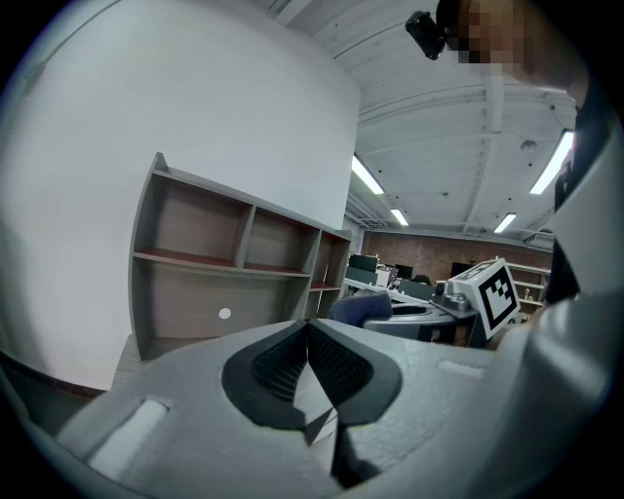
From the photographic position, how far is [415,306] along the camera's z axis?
0.19 meters

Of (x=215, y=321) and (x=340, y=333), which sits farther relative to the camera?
(x=215, y=321)

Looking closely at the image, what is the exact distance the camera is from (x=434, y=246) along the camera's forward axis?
13.634 feet

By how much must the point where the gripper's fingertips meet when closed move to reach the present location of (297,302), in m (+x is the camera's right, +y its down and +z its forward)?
(-0.067, 0.213, 0.563)

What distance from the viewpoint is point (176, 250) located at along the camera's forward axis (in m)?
0.40

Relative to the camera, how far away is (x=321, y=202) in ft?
2.72

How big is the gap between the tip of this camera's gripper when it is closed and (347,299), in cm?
7.8

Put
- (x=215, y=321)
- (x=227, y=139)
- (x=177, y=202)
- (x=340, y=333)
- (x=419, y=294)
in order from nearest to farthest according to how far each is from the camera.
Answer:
(x=340, y=333), (x=177, y=202), (x=227, y=139), (x=215, y=321), (x=419, y=294)

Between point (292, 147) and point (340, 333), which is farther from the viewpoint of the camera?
point (292, 147)

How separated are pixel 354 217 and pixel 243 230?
181.36 inches

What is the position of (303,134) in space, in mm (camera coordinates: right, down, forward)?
(-36, -609, 688)

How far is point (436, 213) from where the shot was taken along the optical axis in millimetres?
3375

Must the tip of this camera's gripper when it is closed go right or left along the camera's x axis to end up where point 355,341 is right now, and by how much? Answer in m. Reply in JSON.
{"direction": "right", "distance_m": 0.017}

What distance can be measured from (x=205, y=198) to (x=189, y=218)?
9.0cm

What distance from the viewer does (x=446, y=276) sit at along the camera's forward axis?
3742mm

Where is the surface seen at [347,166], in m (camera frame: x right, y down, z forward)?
(0.271, -0.588, 0.977)

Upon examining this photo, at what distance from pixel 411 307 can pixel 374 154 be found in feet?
8.88

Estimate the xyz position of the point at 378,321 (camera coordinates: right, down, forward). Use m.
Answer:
(0.078, 0.085, 0.148)

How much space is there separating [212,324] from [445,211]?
4886 millimetres

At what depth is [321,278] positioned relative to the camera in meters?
0.89

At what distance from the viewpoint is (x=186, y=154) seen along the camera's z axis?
0.37 m

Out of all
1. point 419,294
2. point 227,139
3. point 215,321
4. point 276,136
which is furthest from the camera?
point 419,294

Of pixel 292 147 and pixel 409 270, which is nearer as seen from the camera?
pixel 292 147

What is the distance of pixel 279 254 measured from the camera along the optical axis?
2.227 feet

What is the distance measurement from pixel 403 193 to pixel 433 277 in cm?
313.0

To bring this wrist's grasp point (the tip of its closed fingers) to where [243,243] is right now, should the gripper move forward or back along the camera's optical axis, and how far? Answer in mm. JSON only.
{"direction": "forward", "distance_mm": 335}

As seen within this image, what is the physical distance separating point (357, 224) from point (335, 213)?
175.16 inches
